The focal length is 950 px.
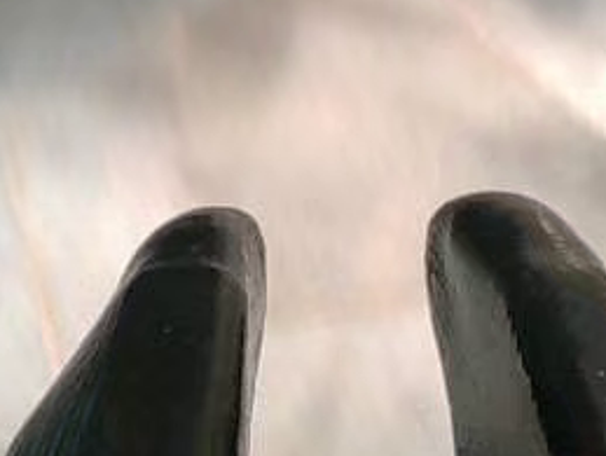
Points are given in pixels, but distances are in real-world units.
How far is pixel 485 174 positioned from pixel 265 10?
200mm

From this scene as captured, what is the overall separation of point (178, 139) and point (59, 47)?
10.7 centimetres

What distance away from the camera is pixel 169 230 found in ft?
0.302

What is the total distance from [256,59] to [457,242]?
60.0 cm

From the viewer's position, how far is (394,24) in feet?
2.288

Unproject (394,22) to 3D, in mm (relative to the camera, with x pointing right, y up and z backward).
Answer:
(67, 154, -698)

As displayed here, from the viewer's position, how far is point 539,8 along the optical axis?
71.6cm

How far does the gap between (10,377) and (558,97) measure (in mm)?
439

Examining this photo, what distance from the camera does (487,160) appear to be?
698mm

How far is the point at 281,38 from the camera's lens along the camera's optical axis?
26.92 inches

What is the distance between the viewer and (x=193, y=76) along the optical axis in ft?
2.204

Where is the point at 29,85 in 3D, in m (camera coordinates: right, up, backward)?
(-0.192, 0.101, -0.654)

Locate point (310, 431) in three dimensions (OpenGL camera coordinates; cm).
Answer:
(0.4, -13.6, -66.0)

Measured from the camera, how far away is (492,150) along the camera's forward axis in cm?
70.0

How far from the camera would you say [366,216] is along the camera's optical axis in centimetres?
68.1

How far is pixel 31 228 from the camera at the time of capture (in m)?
0.646

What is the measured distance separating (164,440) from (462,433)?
0.043 meters

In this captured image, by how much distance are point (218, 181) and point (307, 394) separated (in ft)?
0.520
